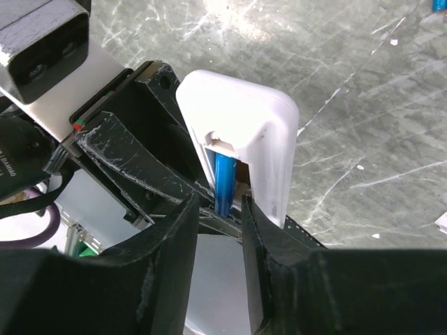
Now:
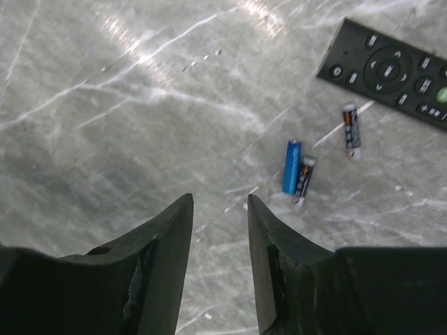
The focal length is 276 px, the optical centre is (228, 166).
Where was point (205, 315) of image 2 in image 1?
[358, 166]
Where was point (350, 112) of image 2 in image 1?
out of view
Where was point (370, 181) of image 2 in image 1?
out of view
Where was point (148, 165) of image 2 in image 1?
[299, 29]
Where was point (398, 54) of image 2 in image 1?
out of view
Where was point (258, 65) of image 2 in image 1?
out of view
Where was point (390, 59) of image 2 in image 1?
out of view
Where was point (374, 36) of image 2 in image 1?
out of view
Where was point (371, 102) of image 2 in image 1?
out of view
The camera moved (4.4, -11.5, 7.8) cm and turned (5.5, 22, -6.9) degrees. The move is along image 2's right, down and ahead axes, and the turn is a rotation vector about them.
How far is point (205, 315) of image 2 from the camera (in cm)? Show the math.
Match in image 1: (358, 166)
Lens distortion: small
With the camera's turn undone = (358, 166) rotated by (-5.5, -22, 6.9) degrees = (242, 200)
Parallax in y = 200 - 315 = -115 px
Pixels from centre = 200 - 166 = 34 px
Depth = (focal length * move down - pixels from centre * move ahead) / parallax = (276 * (-11.5) - 34 * 7.8) / (-115) = (-3174 - 265.2) / (-115) = -3439.2 / (-115) = 29.9 cm
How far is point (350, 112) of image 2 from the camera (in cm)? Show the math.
Match in image 1: out of view, so can't triangulate
Estimated depth ~ 19.3 cm
